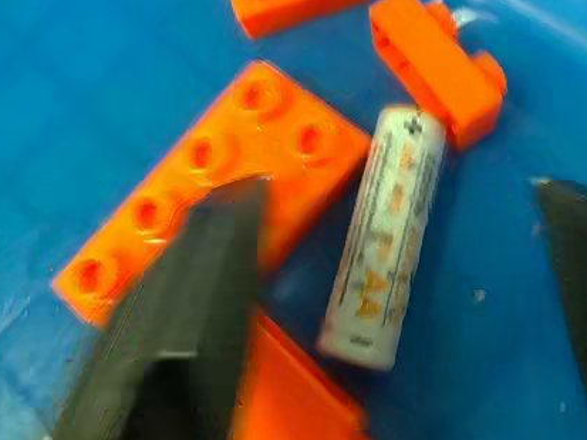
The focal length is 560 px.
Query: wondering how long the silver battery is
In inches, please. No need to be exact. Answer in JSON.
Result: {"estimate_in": 2}
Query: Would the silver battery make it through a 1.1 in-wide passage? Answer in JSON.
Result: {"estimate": true}
